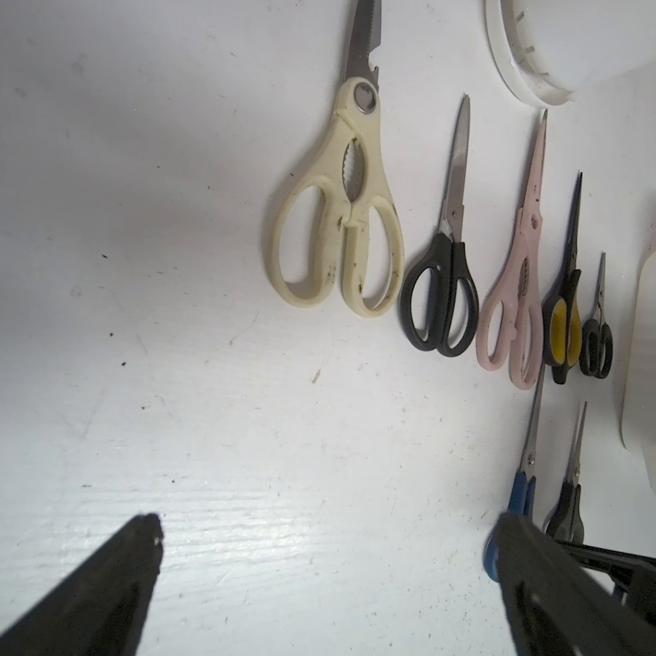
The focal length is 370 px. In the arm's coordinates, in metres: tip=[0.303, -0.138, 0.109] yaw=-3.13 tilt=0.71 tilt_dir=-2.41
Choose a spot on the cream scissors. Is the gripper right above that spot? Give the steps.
Cream scissors: pixel (355, 117)
Spot straight below the gripper: (220, 430)
Offset right in the picture ~ 0.069 m
Offset up in the picture ~ 0.151 m
Picture right, in the arm's axes = (cos(yaw), sin(yaw)) = (cos(-3.13), sin(-3.13)) = (-1.000, -0.012)
Picture up, in the arm's axes = (-sin(yaw), cos(yaw)) = (0.012, -1.000)
Move = offset right * picture right + offset up * picture up = 0.069 * (-1.000, -0.012) + 0.151 * (0.012, -1.000) = (-0.067, -0.152) m
New position = tip + move = (0.303, -0.138) + (-0.067, -0.152) = (0.236, -0.290) m
Length of the move = sqrt((-0.067)**2 + (-0.152)**2) = 0.166 m
Lined up (within 0.02 m)? 0.166 >= 0.02, so no
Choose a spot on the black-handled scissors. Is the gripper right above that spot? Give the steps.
Black-handled scissors: pixel (596, 349)
Spot straight below the gripper: (220, 430)
Offset right in the picture ~ 0.359 m
Offset up in the picture ~ 0.019 m
Picture right, in the arm's axes = (cos(yaw), sin(yaw)) = (cos(-3.13), sin(-3.13)) = (-1.000, -0.012)
Picture up, in the arm's axes = (-sin(yaw), cos(yaw)) = (0.012, -1.000)
Move = offset right * picture right + offset up * picture up = 0.359 * (-1.000, -0.012) + 0.019 * (0.012, -1.000) = (-0.359, -0.023) m
New position = tip + move = (0.303, -0.138) + (-0.359, -0.023) = (-0.056, -0.161) m
Length of the move = sqrt((-0.359)**2 + (-0.023)**2) = 0.360 m
Lined up (within 0.02 m)? 0.360 >= 0.02, so no
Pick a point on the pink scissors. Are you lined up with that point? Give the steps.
Pink scissors: pixel (516, 292)
Spot straight below the gripper: (220, 430)
Offset right in the picture ~ 0.225 m
Offset up in the picture ~ 0.067 m
Picture right, in the arm's axes = (cos(yaw), sin(yaw)) = (cos(-3.13), sin(-3.13)) = (-1.000, -0.012)
Picture up, in the arm's axes = (-sin(yaw), cos(yaw)) = (0.012, -1.000)
Move = offset right * picture right + offset up * picture up = 0.225 * (-1.000, -0.012) + 0.067 * (0.012, -1.000) = (-0.224, -0.070) m
New position = tip + move = (0.303, -0.138) + (-0.224, -0.070) = (0.079, -0.208) m
Length of the move = sqrt((-0.224)**2 + (-0.070)**2) = 0.235 m
Lined up (within 0.02 m)? 0.235 >= 0.02, so no
